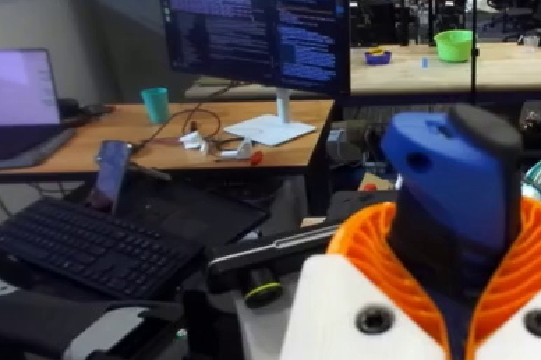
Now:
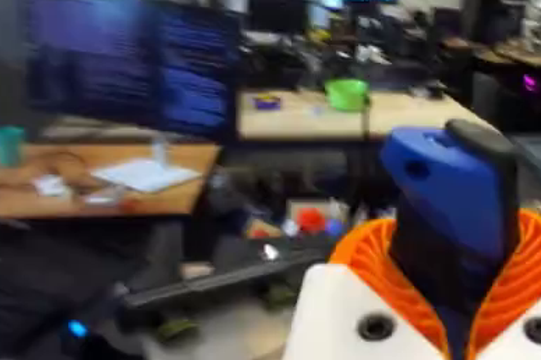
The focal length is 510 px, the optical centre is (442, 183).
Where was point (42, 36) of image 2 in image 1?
[172, 1]
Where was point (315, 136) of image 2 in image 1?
[423, 88]
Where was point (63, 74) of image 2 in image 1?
[193, 37]
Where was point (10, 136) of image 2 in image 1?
[156, 95]
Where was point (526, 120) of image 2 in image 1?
out of view
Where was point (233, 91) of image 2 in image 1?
[344, 46]
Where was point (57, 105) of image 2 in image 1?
[190, 66]
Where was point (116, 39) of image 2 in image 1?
[234, 0]
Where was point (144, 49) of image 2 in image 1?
[260, 8]
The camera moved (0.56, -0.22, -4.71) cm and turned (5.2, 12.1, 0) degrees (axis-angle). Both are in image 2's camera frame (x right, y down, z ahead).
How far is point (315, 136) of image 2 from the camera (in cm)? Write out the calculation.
Same point in image 1: (423, 88)
Lens distortion: small
Corrected for the turn = (423, 88) rotated by (-5.2, -12.1, 0) degrees = (314, 133)
Shift in y = 133 - 136 = -3 px, too small to triangulate
Depth by eye ≈ 195.8 cm
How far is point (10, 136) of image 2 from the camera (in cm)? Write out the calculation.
Same point in image 1: (156, 95)
Lens distortion: small
Corrected for the turn = (156, 95) rotated by (-5.2, -12.1, 0) degrees = (-2, 132)
Shift in x = -2 - 10 = -12 px
Pixels from centre = -2 - 442 = -444 px
Depth = (focal length * move right - pixels from centre * move ahead) / shift = (510 * 0.56 - (-444) * (-4.71)) / (-12) = (285.6 - 2091.24) / (-12) = -1805.64 / (-12) = 150.5 cm
